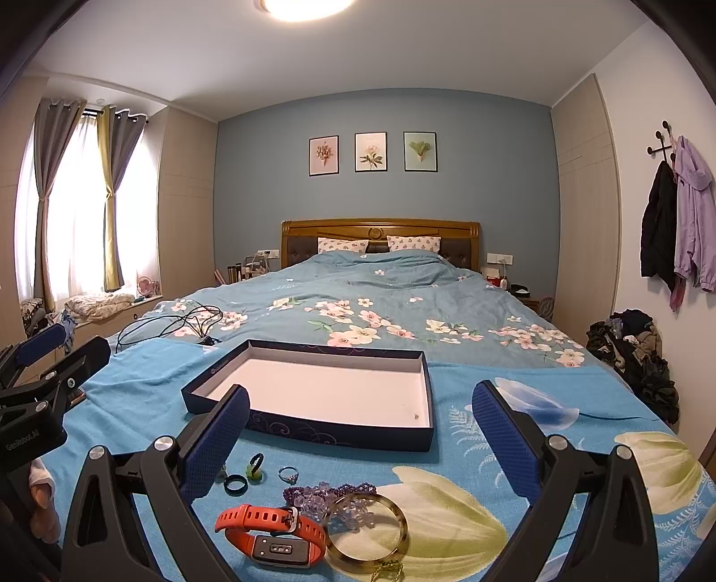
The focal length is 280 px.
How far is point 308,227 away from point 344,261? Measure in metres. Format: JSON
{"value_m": 0.64}
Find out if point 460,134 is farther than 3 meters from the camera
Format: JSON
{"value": false}
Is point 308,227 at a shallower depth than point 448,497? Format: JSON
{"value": false}
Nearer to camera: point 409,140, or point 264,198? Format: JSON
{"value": "point 409,140"}
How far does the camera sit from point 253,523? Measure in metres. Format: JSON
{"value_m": 0.12}
